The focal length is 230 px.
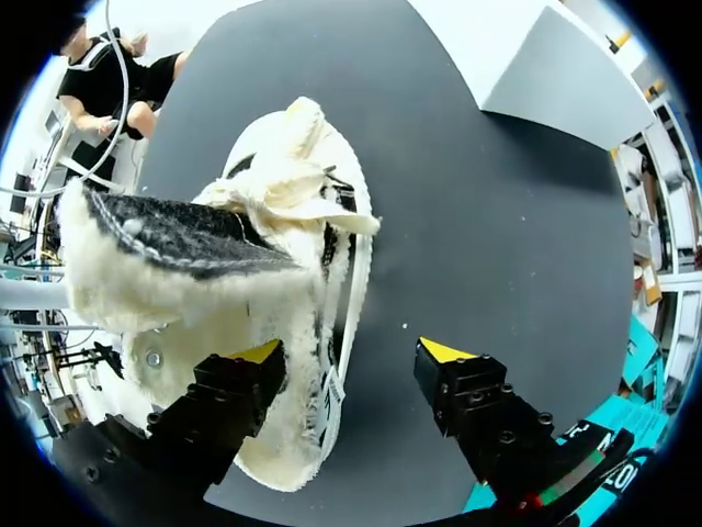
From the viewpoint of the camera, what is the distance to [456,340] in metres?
0.150

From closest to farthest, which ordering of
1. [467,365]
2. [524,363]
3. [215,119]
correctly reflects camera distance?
[467,365] → [524,363] → [215,119]

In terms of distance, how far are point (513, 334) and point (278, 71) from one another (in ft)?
1.097

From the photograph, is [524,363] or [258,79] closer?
[524,363]

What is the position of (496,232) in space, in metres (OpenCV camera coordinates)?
(0.112, -0.022, 0.156)

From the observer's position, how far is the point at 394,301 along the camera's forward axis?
154 millimetres

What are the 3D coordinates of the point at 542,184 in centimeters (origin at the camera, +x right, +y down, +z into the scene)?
(18.1, -7.2, 15.8)

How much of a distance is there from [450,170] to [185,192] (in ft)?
0.755

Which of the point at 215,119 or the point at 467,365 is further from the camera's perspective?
the point at 215,119

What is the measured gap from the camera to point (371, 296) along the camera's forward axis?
15.5 cm

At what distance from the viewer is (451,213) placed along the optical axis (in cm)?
15.8

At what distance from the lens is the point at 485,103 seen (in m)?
0.156

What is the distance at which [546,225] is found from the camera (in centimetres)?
15.5

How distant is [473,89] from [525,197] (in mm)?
120

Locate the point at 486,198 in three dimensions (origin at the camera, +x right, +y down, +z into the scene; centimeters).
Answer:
(10.6, -5.0, 15.8)

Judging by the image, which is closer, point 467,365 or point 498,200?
point 467,365

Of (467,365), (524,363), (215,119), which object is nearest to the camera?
(467,365)

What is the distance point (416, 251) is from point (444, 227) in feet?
0.094

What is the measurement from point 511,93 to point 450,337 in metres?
0.220

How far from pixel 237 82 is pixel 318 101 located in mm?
113

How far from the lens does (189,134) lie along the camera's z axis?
173 mm

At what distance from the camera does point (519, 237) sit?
15.5cm

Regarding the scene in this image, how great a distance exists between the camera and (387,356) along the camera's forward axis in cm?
15.2
